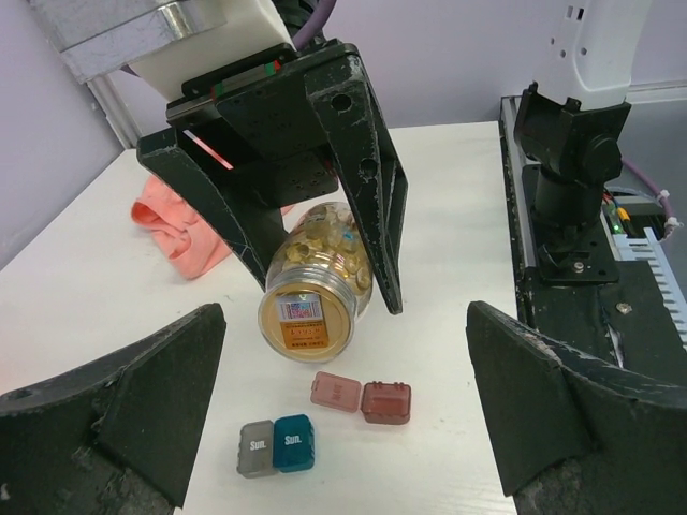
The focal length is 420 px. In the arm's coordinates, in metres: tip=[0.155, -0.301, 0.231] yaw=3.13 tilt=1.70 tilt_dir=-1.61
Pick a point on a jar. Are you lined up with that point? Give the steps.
Jar: at (318, 294)
Going straight down, the gripper lands at: (414, 505)
Gap right in the picture ≈ -0.011 m
Gap up in the picture ≈ 0.012 m
Picture right, in the arm's axes = (cos(yaw), sin(yaw)) = (cos(3.13), sin(3.13)) = (-1.000, 0.012)
Picture up, in the arm's axes = (-sin(yaw), cos(yaw)) = (-0.012, -1.000)
Move = gap right × picture right + gap up × picture up = -0.011 × (-1.000, 0.012) + 0.012 × (-0.012, -1.000) = (0.011, -0.012) m
Goal = tip + move = (0.155, -0.301) + (0.011, -0.012) = (0.166, -0.313) m
Distance to move = √(0.011² + (-0.012)²) = 0.016 m
Lined up (within 0.02 m)? 0.016 < 0.02, so yes
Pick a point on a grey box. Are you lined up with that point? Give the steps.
Grey box: at (256, 444)
Going straight down, the gripper lands at: (414, 505)
Gap right in the picture ≈ -0.115 m
Gap up in the picture ≈ 0.043 m
Picture right, in the arm's axes = (cos(yaw), sin(yaw)) = (cos(3.13), sin(3.13)) = (-1.000, 0.012)
Picture up, in the arm's axes = (-sin(yaw), cos(yaw)) = (-0.012, -1.000)
Move = gap right × picture right + gap up × picture up = -0.115 × (-1.000, 0.012) + 0.043 × (-0.012, -1.000) = (0.114, -0.044) m
Goal = tip + move = (0.155, -0.301) + (0.114, -0.044) = (0.269, -0.345) m
Distance to move = √(0.114² + (-0.044)²) = 0.122 m
Lined up (within 0.02 m)? 0.122 ≥ 0.02, so no
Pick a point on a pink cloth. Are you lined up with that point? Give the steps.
Pink cloth: at (183, 235)
Going straight down, the gripper lands at: (414, 505)
Gap right in the picture ≈ -0.247 m
Gap up in the picture ≈ 0.305 m
Picture right, in the arm's axes = (cos(yaw), sin(yaw)) = (cos(3.13), sin(3.13)) = (-1.000, 0.012)
Picture up, in the arm's axes = (-sin(yaw), cos(yaw)) = (-0.012, -1.000)
Move = gap right × picture right + gap up × picture up = -0.247 × (-1.000, 0.012) + 0.305 × (-0.012, -1.000) = (0.243, -0.308) m
Goal = tip + move = (0.155, -0.301) + (0.243, -0.308) = (0.398, -0.609) m
Distance to move = √(0.243² + (-0.308)²) = 0.392 m
Lined up (within 0.02 m)? 0.392 ≥ 0.02, so no
